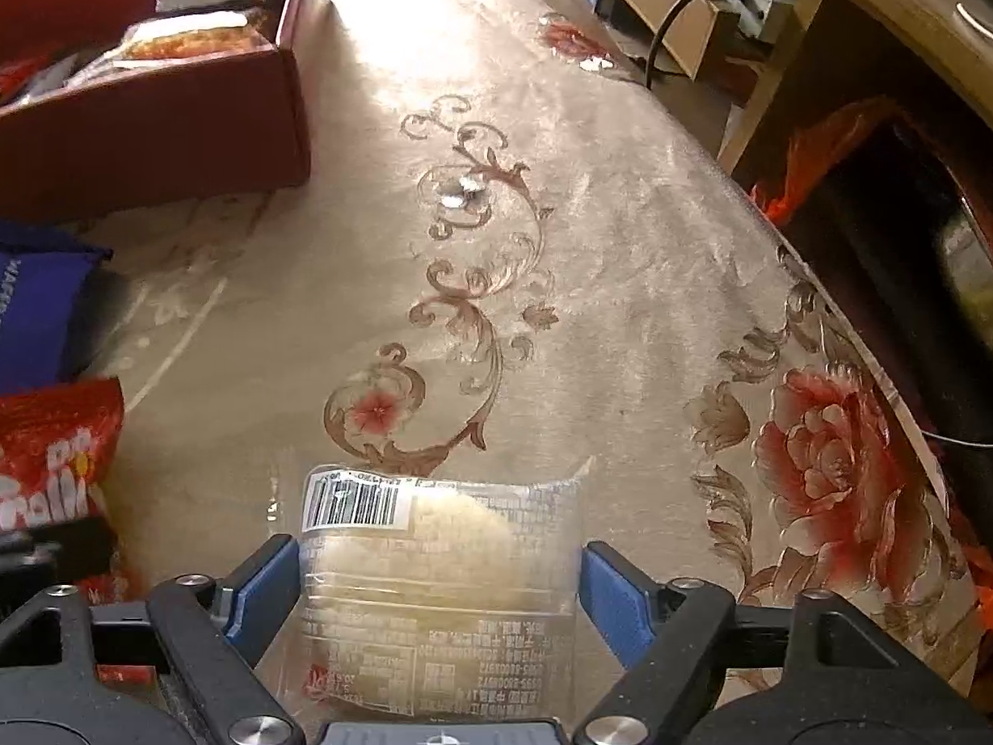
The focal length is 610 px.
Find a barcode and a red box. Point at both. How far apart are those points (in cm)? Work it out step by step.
Barcode: at (342, 498), depth ≈ 12.8 cm
Red box: at (208, 126), depth ≈ 19.0 cm
Offset in the image plane ≈ 13.8 cm
Depth offset = 19.0 - 12.8 = 6.2 cm
Distance = √(offset in the image plane² + depth offset²) = √(13.8² + 6.2²) = 15.1 cm
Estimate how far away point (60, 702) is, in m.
0.054
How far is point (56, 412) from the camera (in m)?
0.161
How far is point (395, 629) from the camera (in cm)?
11.8
